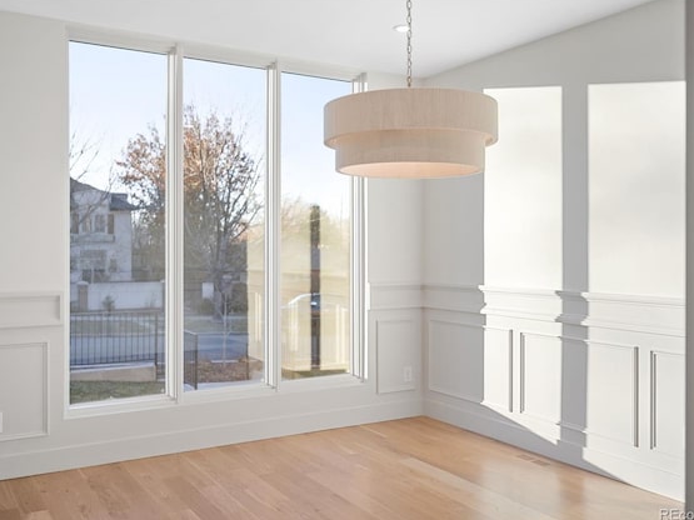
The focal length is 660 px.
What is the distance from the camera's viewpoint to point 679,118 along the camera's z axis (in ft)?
11.3

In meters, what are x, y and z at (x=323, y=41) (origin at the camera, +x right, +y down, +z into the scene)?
(-0.16, -1.43, 4.32)

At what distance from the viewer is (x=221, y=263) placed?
4.57m

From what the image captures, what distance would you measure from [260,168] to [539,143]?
192cm

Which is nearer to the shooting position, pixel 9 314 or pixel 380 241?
pixel 9 314

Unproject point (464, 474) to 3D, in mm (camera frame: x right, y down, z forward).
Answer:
(681, 1244, 3830)

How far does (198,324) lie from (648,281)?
9.23 ft

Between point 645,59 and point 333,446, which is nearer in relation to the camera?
point 645,59

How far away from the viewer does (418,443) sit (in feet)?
14.7

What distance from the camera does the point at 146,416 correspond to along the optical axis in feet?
13.8

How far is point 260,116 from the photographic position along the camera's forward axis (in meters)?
4.71

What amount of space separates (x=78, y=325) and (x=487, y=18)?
10.2ft

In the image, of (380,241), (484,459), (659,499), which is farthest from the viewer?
(380,241)

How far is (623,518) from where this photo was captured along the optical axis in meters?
3.22

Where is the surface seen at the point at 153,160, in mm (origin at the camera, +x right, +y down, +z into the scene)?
(-1280, -657, 4337)

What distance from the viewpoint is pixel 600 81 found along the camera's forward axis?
386 cm

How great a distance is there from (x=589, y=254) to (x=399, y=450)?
1726mm

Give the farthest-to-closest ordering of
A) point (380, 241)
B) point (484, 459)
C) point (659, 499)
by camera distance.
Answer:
point (380, 241), point (484, 459), point (659, 499)

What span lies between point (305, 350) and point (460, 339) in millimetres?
1158

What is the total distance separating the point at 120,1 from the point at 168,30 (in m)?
0.50

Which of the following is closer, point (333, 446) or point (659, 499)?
point (659, 499)

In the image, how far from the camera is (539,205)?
426 cm

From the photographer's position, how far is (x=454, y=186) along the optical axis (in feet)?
16.3
